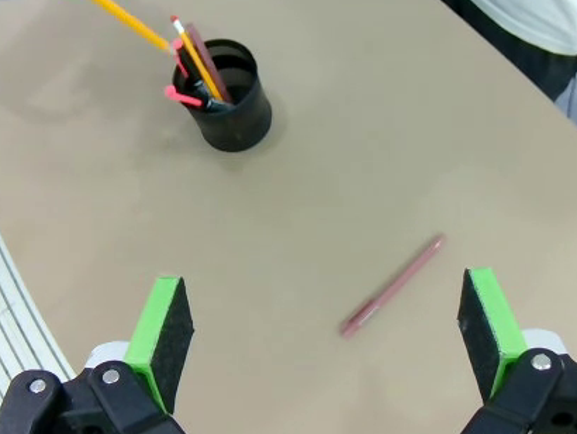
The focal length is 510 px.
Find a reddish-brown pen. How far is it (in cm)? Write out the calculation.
Pixel: (394, 283)
Endpoints: (342, 335), (444, 238)
Size in pixels = sqrt((444 - 342)**2 + (335 - 238)**2) = 141 px
True size ~ 13.8 cm
Depth = focal length * true size / size in pixels = 510 * 13.8 / 141 = 49.9 cm
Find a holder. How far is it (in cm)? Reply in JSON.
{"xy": [234, 114], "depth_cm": 47.6}
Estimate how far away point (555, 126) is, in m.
0.535
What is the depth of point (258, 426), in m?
0.441
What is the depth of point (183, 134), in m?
0.561
